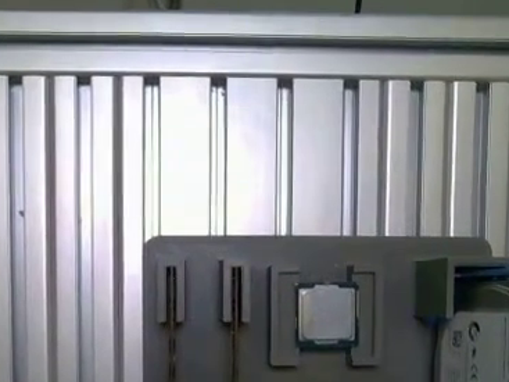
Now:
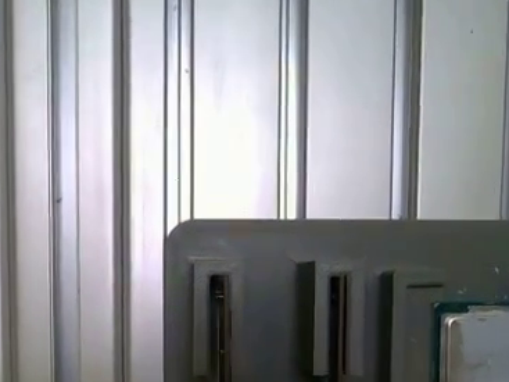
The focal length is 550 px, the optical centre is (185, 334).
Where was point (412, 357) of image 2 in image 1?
[283, 314]
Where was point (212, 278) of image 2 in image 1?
[168, 268]
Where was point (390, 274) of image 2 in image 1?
[270, 266]
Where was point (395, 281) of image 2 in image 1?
[272, 270]
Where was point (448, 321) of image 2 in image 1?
[303, 293]
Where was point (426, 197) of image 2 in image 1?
[295, 222]
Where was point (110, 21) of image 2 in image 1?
[110, 120]
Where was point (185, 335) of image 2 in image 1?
[154, 302]
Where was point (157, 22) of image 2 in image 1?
[138, 120]
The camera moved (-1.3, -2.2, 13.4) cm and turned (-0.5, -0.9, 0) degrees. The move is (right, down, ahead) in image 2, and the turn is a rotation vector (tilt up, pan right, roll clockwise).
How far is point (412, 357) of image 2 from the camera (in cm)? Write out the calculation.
Match in image 1: (283, 314)
Lens distortion: small
Without the rotation = (283, 314) rotated by (0.5, 0.9, 0) degrees = (292, 309)
Shift in x = 292 - 412 = -120 px
Pixels from centre = 292 - 185 = 107 px
Depth = (focal length * move right - pixels from centre * move ahead) / shift = (550 * (-1.3) - 107 * 13.4) / (-120) = (-715 - 1433.8) / (-120) = -2148.8 / (-120) = 17.9 cm
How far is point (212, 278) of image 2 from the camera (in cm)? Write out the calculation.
Match in image 1: (168, 268)
Lens distortion: small
Without the rotation = (168, 268) rotated by (0.5, 0.9, 0) degrees = (177, 263)
Shift in x = 177 - 212 = -35 px
Pixels from centre = 177 - 185 = -8 px
Depth = (focal length * move right - pixels from centre * move ahead) / shift = (550 * (-1.3) - (-8) * 13.4) / (-35) = (-715 - (-107.2)) / (-35) = -607.8 / (-35) = 17.4 cm
